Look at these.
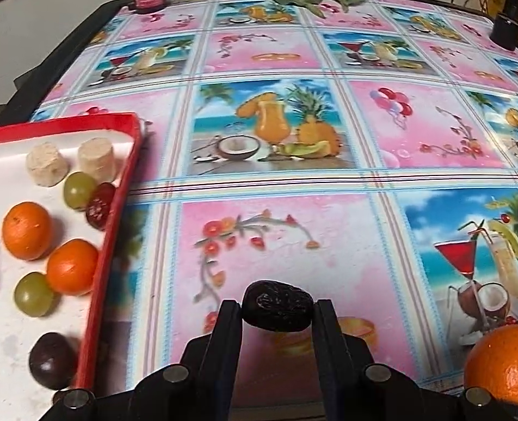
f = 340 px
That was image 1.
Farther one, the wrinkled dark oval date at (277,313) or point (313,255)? As for the wrinkled dark oval date at (277,313) and point (313,255), the farther away is point (313,255).
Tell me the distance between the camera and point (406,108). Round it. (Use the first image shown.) From where the picture was taken, point (406,108) is about 29 cm away.
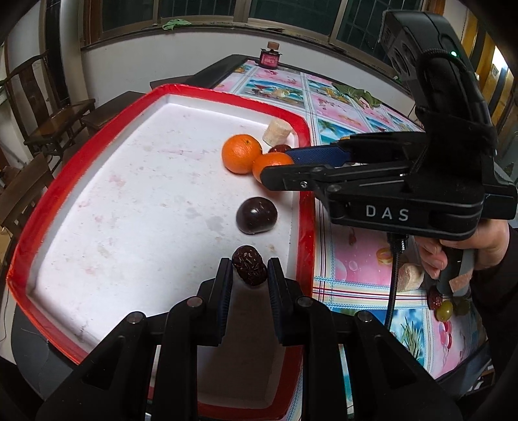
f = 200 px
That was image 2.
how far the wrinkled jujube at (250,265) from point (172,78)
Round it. As the crow flies, the wrinkled jujube at (250,265) to point (172,78) is 145 cm.
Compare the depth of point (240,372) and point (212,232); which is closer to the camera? When point (240,372) and point (212,232) are compared by distance to the camera, the closer is point (240,372).
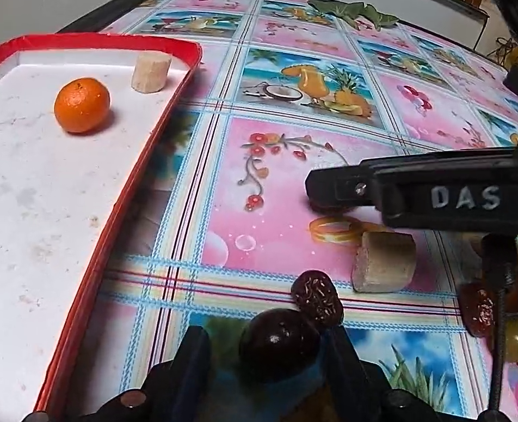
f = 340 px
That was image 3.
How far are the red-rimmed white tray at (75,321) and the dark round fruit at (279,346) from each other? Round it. Measured in 3D, the distance from the red-rimmed white tray at (75,321) to the dark round fruit at (279,346) is 7 cm.
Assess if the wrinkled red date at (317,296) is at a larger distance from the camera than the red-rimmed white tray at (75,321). Yes.
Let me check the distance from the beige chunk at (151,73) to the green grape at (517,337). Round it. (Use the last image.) A string stretched from the beige chunk at (151,73) to the green grape at (517,337) would measure 28 cm.
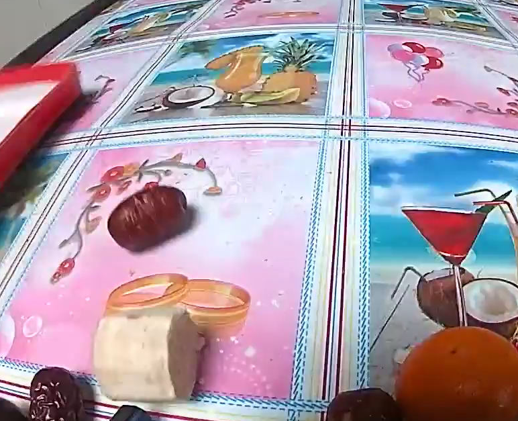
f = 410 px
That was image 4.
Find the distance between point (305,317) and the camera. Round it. The camera depth at point (305,317) is 13 cm.
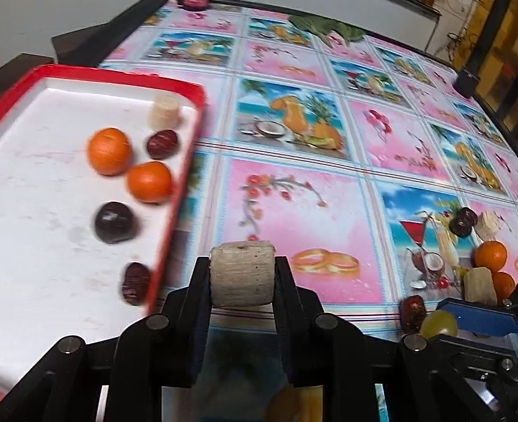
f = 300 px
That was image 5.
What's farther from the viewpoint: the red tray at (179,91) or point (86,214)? Seen from the camera, of the red tray at (179,91) and point (86,214) the further one is the red tray at (179,91).
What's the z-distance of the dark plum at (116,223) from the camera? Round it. The camera depth at the dark plum at (116,223) is 17 cm.
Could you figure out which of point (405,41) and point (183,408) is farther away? Of point (405,41) and point (183,408), the one sitting further away is point (405,41).
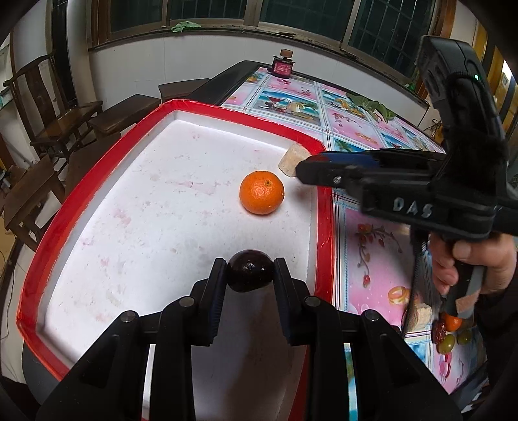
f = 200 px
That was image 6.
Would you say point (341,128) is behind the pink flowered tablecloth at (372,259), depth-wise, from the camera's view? Yes.
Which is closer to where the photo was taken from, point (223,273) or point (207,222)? Between point (223,273) and point (207,222), the one more in the foreground is point (223,273).
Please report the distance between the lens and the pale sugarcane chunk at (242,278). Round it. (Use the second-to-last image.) The estimated depth of the pale sugarcane chunk at (242,278) from the camera is 11 cm.
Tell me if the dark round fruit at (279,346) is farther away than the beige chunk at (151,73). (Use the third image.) No.
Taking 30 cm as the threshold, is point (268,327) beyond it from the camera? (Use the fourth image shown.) No.
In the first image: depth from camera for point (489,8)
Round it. The distance from the camera to point (489,8) is 110 cm.
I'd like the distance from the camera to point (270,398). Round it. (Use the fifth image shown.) The distance between the camera and point (270,398) comes out to 15 cm.
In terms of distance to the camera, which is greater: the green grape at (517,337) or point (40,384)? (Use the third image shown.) When the green grape at (517,337) and point (40,384) are compared by camera distance, the farther is the green grape at (517,337).
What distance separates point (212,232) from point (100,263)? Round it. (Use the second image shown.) Between point (212,232) and point (100,263), the distance is 9 cm.
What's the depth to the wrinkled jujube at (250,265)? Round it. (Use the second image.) From the lens, the wrinkled jujube at (250,265) is about 12 cm away.
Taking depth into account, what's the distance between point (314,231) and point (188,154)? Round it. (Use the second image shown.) As the crow flies, point (314,231) to point (188,154) is 14 cm.
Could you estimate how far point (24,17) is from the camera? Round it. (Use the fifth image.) The picture puts point (24,17) at a depth of 94 cm.
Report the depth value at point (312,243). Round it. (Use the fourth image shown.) Point (312,243) lies at roughly 15 cm from the camera.
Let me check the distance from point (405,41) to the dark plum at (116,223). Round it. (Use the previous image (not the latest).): The Euclidean distance from point (405,41) to the dark plum at (116,223) measures 166 cm.
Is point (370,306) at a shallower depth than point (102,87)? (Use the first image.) Yes.
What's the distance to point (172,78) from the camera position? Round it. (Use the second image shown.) The estimated depth of point (172,78) from the camera is 108 cm.
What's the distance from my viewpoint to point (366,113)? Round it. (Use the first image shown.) Measured from the camera, point (366,113) is 28 cm away.
